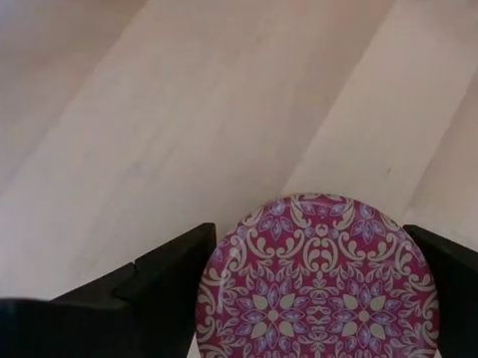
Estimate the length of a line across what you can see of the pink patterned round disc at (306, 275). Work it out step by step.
Real size ≈ 5.6 cm
Endpoints: (203, 275), (431, 275)
Size in the image = 431 − 203 = 228 px
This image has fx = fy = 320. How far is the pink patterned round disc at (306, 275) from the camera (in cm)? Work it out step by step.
Depth = focal length × real size / size in the image = 320 × 5.6 / 228 = 7.9 cm
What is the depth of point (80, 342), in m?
0.045
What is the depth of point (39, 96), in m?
0.132
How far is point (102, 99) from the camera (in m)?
0.132
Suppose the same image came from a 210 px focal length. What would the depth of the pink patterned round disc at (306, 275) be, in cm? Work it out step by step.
Depth = focal length × real size / size in the image = 210 × 5.6 / 228 = 5.2 cm
